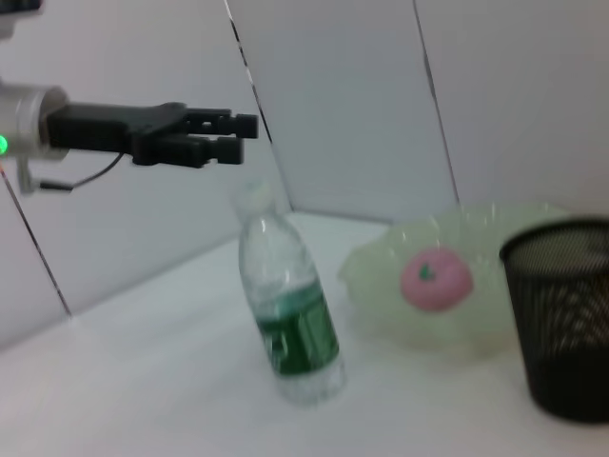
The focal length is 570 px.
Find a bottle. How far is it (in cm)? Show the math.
Location: (280, 278)
Edges: (248, 184), (320, 401)
Apparent size = sqrt((320 - 248)^2 + (401 - 184)^2) = 229 px
Actual size ≈ 18.6 cm
Depth = focal length * actual size / apparent size = 570 * 18.6 / 229 = 46.3 cm
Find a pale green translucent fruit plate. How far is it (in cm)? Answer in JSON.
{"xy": [474, 230], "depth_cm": 60.8}
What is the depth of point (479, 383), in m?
0.430
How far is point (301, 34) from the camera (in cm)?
80.0
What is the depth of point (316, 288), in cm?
44.7
